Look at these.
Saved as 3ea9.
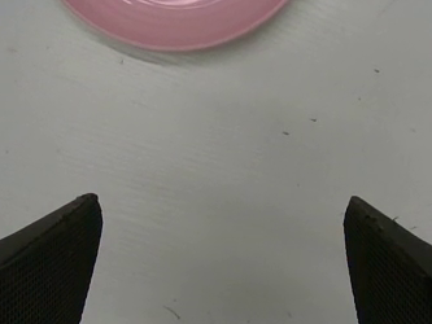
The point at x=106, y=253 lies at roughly 15.3 inches from the camera.
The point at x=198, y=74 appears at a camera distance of 14.2 inches.
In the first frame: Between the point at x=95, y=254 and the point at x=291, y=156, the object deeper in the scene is the point at x=291, y=156.
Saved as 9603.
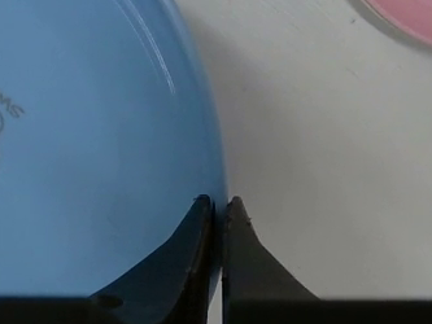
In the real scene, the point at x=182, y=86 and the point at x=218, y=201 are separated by 1.5 inches, point to point.
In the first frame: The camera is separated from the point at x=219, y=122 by 14.4 inches.
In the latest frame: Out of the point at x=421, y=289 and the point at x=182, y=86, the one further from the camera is the point at x=421, y=289.
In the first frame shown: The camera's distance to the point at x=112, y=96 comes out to 14.5 inches.
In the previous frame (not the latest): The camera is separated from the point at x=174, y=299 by 15.5 inches.
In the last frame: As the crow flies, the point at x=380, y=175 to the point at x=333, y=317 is 12.7 inches.
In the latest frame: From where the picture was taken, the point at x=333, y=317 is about 1.3 inches away.
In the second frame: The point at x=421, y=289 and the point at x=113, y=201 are 10.8 inches apart.
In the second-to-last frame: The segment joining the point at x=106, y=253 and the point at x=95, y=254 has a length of 9.9 inches.
